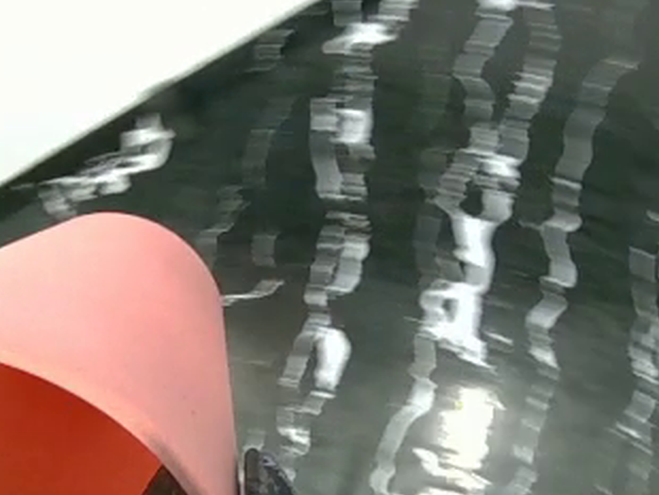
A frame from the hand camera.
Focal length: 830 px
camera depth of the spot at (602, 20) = 15 inches
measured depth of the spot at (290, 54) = 15 inches
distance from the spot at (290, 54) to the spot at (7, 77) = 5 inches
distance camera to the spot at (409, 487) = 15 inches
